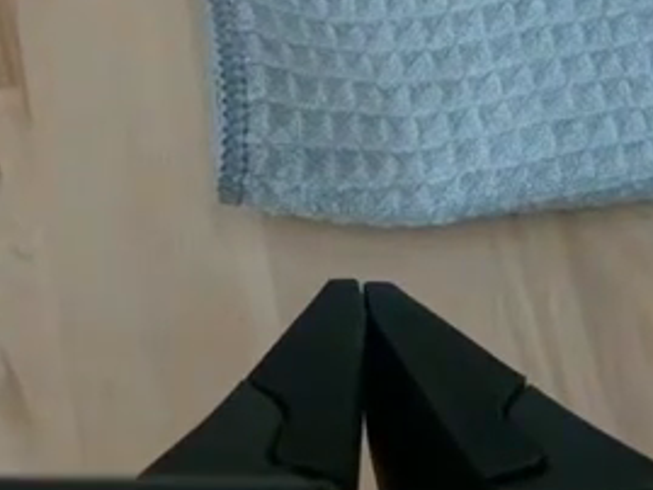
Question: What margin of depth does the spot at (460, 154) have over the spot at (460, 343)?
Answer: 7.6 centimetres.

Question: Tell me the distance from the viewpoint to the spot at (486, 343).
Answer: 15.8 centimetres.

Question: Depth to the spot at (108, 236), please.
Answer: 15.6 centimetres.

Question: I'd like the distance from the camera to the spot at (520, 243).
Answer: 16.2 centimetres.

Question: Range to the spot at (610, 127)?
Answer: 16.4 centimetres.

